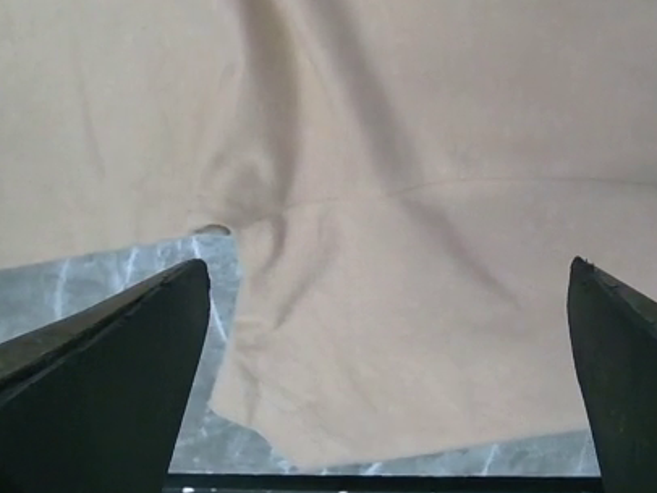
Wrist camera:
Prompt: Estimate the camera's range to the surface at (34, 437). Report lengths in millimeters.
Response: 89 mm or so.

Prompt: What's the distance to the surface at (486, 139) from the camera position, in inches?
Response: Approximately 9 in.

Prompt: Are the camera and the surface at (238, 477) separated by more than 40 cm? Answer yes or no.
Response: no

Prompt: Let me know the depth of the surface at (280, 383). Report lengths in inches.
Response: Maybe 12 in.

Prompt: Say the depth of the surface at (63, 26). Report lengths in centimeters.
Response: Estimated at 26 cm.

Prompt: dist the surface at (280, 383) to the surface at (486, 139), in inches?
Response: I get 6 in.

